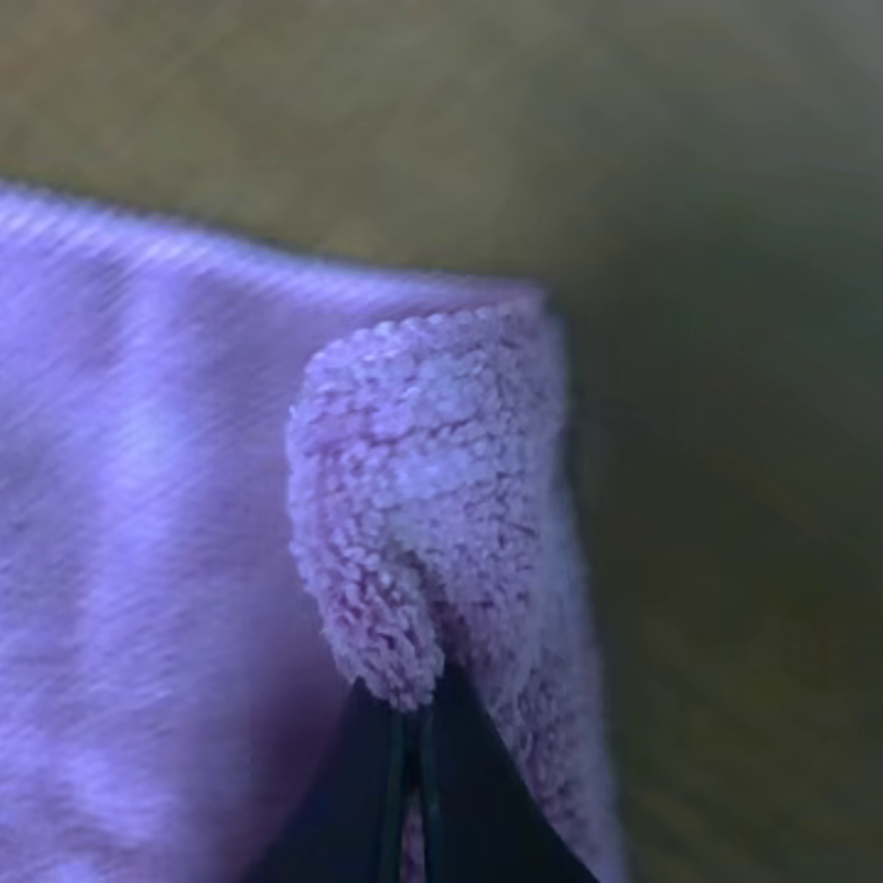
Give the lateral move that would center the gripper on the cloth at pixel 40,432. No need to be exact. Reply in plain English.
0.05 metres left.

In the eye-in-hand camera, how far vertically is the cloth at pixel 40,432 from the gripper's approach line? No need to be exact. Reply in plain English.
I'd say 0.03 metres up.

